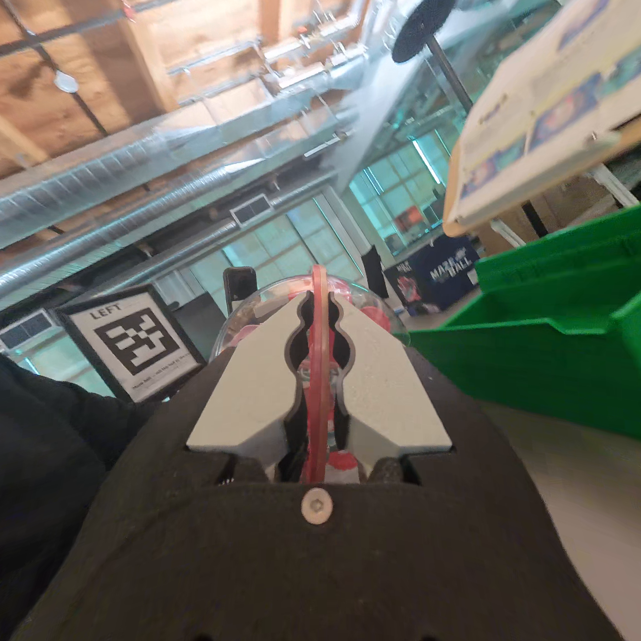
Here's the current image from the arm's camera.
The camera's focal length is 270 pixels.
Question: farther from camera: point (x=101, y=350) than point (x=538, y=436)? Return a boolean.
Answer: True

Question: From where this photo was taken, how far away is point (x=541, y=418) (cm)?
Answer: 23.3 centimetres

Question: Identify whichever of point (x=356, y=94) and point (x=65, y=398) lies farther from the camera.
Answer: Point (x=356, y=94)

Question: Please tell me the depth of point (x=50, y=27) as seen from the camera. (in cm)
Answer: 184.7 centimetres

